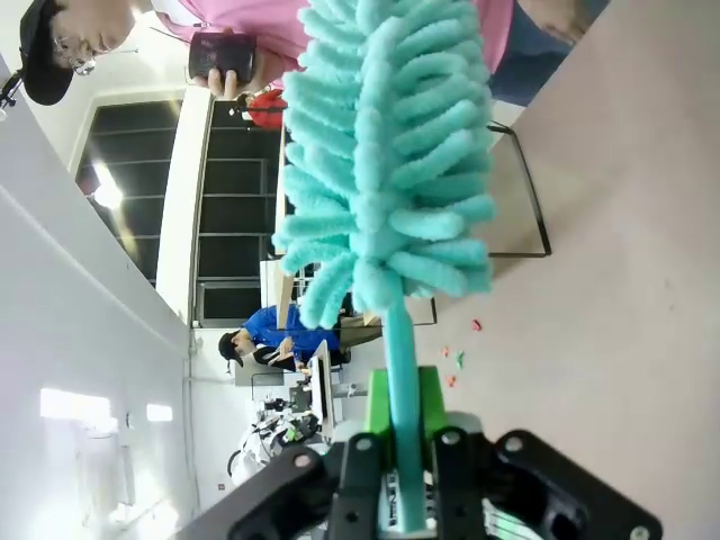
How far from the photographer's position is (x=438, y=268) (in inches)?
4.51

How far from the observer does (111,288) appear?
3.05 metres

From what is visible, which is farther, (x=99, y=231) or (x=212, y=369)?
(x=212, y=369)

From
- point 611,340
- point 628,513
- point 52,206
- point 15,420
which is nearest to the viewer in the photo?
point 628,513

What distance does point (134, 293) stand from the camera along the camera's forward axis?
141.39 inches

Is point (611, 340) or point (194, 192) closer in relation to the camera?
point (611, 340)

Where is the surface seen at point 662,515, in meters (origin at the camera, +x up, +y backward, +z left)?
(-0.237, -0.274, -0.314)

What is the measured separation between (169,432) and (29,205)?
3457 mm

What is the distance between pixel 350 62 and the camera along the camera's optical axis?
122 mm

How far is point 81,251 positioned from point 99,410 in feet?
3.98

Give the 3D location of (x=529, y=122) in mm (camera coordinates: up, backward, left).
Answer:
(225, -515, -252)

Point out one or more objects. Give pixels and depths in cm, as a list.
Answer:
- teal fluffy duster (383, 147): 11.4 cm

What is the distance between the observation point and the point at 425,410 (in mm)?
121

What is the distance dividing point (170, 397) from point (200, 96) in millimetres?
4694

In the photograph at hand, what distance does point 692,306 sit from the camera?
0.28m

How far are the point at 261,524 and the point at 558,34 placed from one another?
0.72 meters

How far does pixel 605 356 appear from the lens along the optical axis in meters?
0.39

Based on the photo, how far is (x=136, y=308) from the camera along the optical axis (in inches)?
143.77
